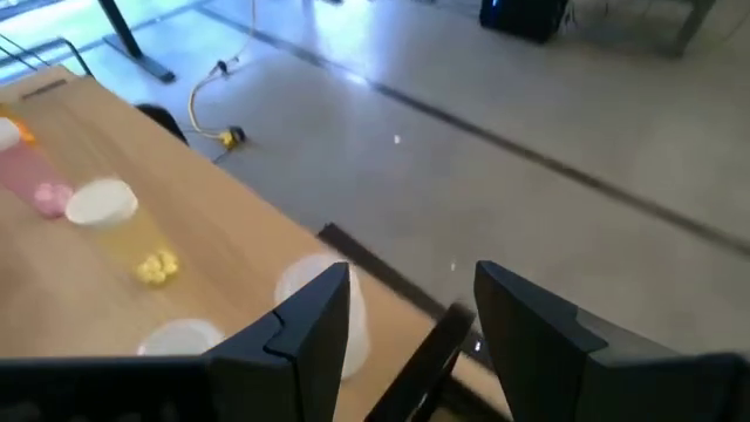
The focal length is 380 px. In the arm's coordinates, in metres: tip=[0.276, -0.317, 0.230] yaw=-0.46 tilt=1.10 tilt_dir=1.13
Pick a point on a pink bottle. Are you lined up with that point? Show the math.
Pink bottle: pixel (29, 177)
Where the gripper would land if lowered vertically: (412, 354)
Gap right in the picture ~ -0.219 m
Gap up in the picture ~ 0.101 m
Picture right, in the arm's axes = (cos(yaw), sin(yaw)) = (cos(-0.46), sin(-0.46)) = (0.896, -0.444)
Picture up, in the arm's axes = (-sin(yaw), cos(yaw)) = (0.444, 0.896)
Move = gap right * picture right + gap up * picture up = -0.219 * (0.896, -0.444) + 0.101 * (0.444, 0.896) = (-0.151, 0.188) m
Target = tip + move = (0.276, -0.317) + (-0.151, 0.188) = (0.125, -0.129) m
Distance to move = sqrt((-0.151)**2 + 0.188**2) = 0.241 m
Lined up (within 0.02 m)? 0.241 >= 0.02, so no
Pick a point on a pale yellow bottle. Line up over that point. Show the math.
Pale yellow bottle: pixel (102, 210)
Where the gripper would land if lowered vertically: (412, 354)
Gap right in the picture ~ -0.134 m
Gap up in the picture ~ 0.050 m
Picture right, in the arm's axes = (cos(yaw), sin(yaw)) = (cos(-0.46), sin(-0.46)) = (0.896, -0.444)
Picture up, in the arm's axes = (-sin(yaw), cos(yaw)) = (0.444, 0.896)
Move = gap right * picture right + gap up * picture up = -0.134 * (0.896, -0.444) + 0.050 * (0.444, 0.896) = (-0.098, 0.104) m
Target = tip + move = (0.276, -0.317) + (-0.098, 0.104) = (0.178, -0.213) m
Distance to move = sqrt((-0.098)**2 + 0.104**2) = 0.143 m
Lined up to begin with (within 0.02 m)? 0.143 >= 0.02, so no
